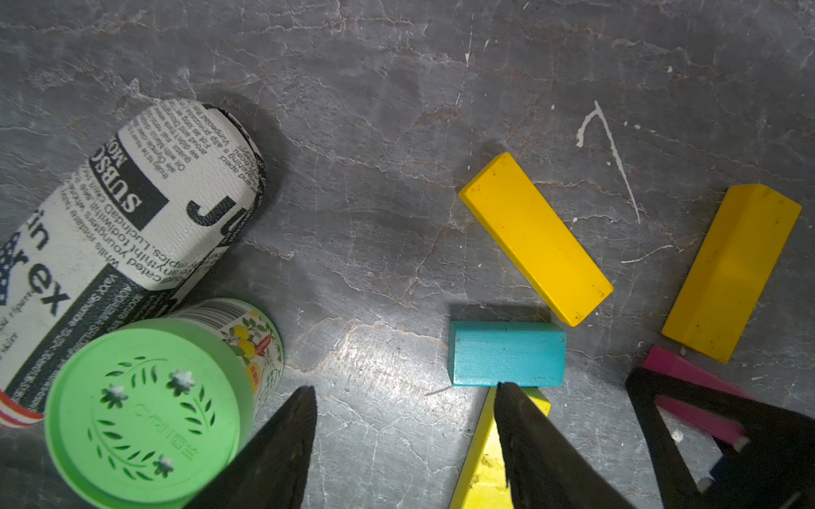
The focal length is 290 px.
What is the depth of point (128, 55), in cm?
14.5
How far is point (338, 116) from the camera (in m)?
0.152
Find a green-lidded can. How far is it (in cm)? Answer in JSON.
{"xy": [157, 398], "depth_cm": 10.6}
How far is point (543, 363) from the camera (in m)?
0.152
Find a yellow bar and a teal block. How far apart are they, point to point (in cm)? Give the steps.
Yellow bar: pixel (734, 239), depth ≈ 15.4 cm
Teal block: pixel (496, 352), depth ≈ 15.0 cm
Difference across the image ≈ 14.2 cm
Depth difference = 15.4 - 15.0 = 0.4 cm
Straight-line distance = √(difference across the image² + depth difference²) = √(14.2² + 0.4²) = 14.2 cm
